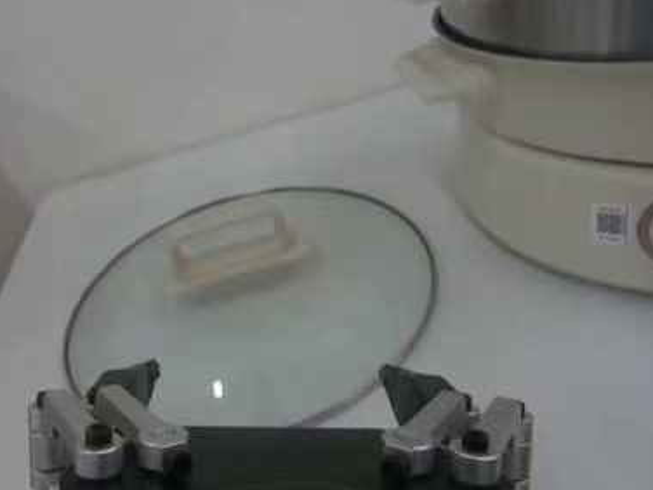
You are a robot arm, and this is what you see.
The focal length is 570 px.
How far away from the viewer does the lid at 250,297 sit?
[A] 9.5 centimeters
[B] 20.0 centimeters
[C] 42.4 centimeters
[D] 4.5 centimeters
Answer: C
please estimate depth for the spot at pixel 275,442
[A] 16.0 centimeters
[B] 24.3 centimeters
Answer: A
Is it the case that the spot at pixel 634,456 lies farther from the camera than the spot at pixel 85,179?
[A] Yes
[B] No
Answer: B
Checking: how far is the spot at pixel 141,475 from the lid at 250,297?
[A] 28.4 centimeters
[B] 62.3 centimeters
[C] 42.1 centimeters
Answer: A
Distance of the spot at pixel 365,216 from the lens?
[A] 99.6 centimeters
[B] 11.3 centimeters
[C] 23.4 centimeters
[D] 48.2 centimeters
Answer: D
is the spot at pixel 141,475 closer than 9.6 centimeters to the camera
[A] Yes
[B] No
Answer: B
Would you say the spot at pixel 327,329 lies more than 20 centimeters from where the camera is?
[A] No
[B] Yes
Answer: B
